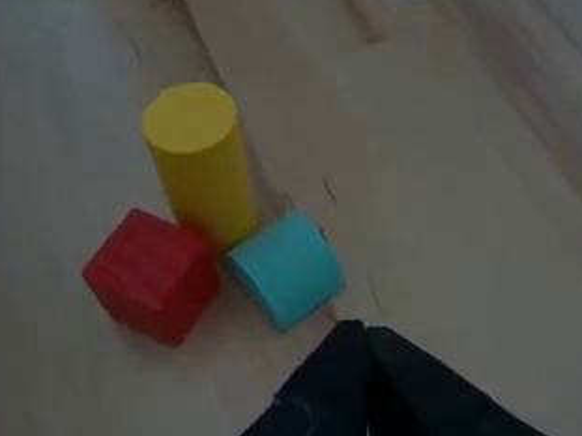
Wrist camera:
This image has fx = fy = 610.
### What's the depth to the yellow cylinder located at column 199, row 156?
about 18.3cm

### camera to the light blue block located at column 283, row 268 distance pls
about 20.7cm

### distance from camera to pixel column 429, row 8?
about 30.9cm

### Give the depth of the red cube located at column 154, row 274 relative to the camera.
about 19.3cm

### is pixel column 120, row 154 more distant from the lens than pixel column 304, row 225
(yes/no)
yes

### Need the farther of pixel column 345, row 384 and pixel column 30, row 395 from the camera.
pixel column 30, row 395

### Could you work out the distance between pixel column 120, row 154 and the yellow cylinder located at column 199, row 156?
about 9.2cm

